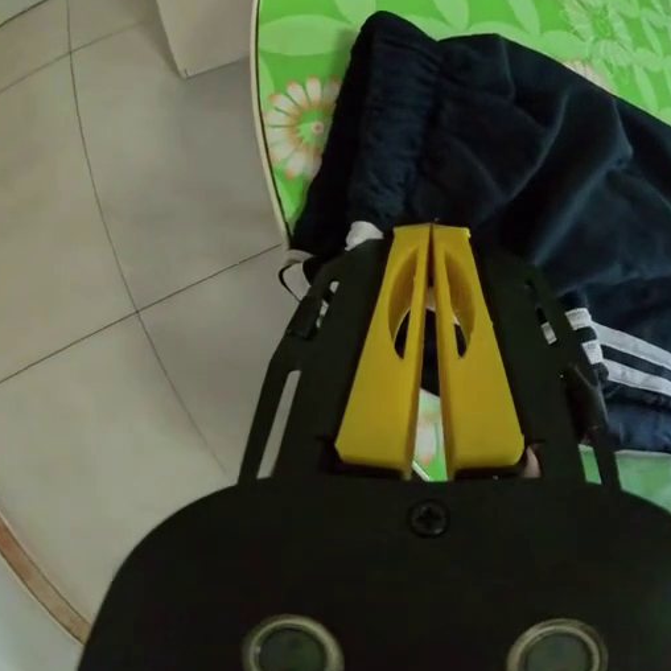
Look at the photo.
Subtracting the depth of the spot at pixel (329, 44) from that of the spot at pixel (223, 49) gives 72 centimetres.
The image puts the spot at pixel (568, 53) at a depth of 24 centimetres.
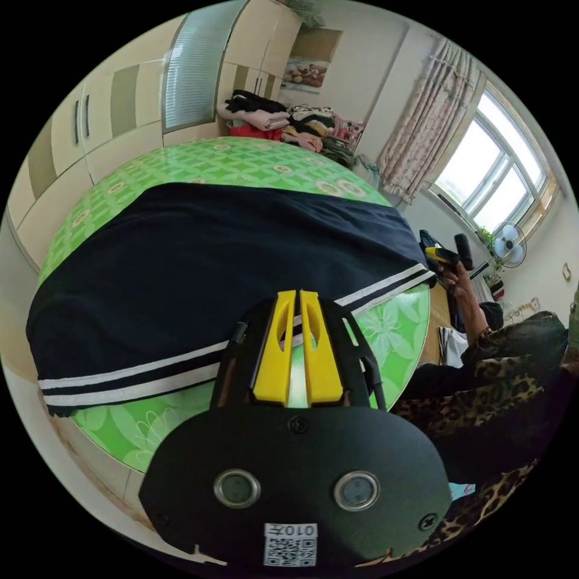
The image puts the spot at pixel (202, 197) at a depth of 28 centimetres.
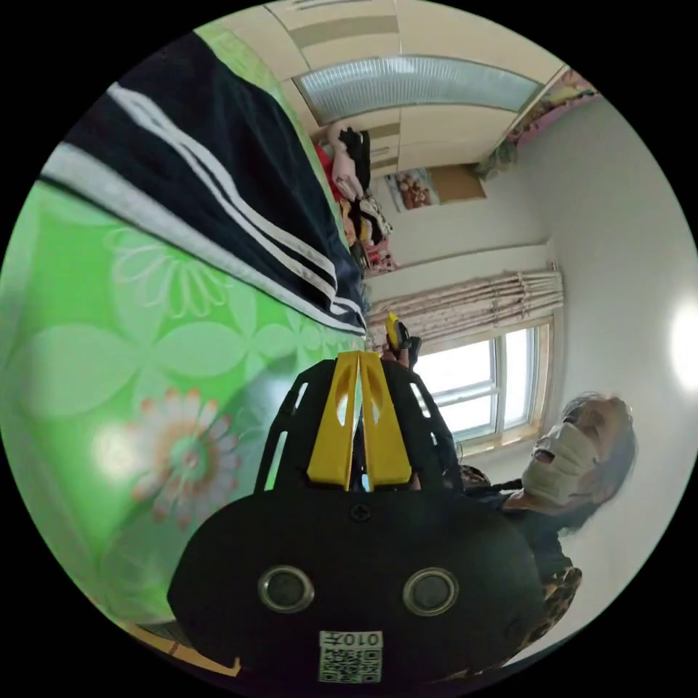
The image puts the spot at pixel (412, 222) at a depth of 214 centimetres.
